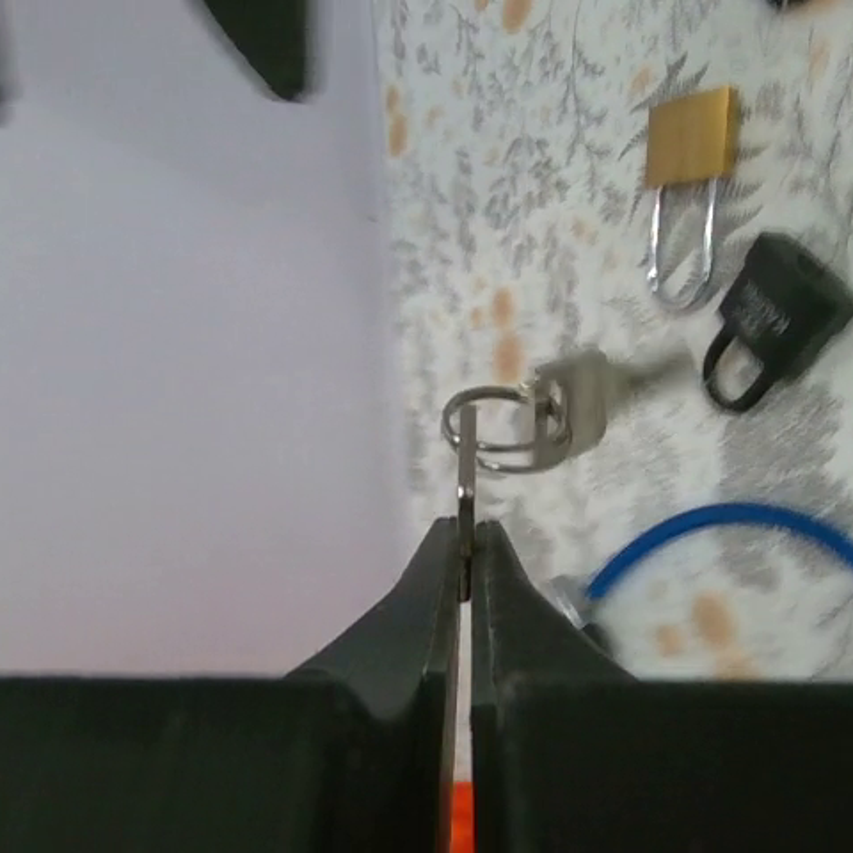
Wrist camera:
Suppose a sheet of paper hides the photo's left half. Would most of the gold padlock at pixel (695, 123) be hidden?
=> No
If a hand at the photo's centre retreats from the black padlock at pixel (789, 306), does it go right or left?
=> Left
